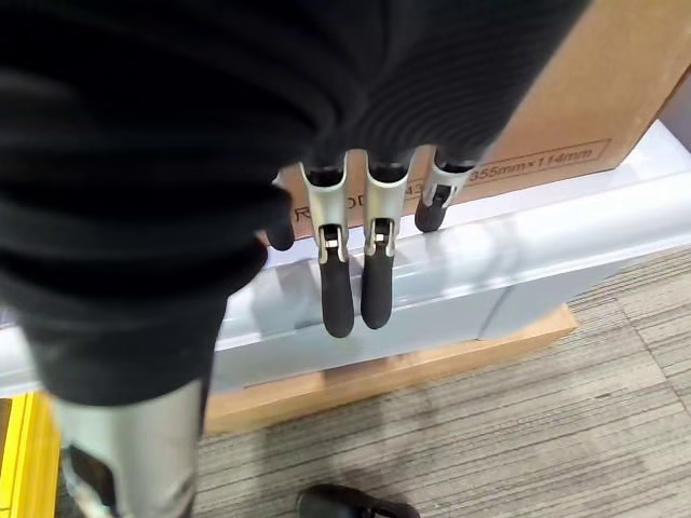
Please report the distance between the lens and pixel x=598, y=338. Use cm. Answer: About 70.7 cm
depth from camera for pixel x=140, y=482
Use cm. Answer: About 7.3 cm
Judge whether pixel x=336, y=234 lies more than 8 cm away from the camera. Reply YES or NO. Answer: YES
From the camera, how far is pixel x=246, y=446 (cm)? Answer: About 66.5 cm
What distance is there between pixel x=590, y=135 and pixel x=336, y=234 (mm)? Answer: About 143 mm
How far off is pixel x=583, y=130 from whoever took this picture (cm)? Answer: About 16.7 cm
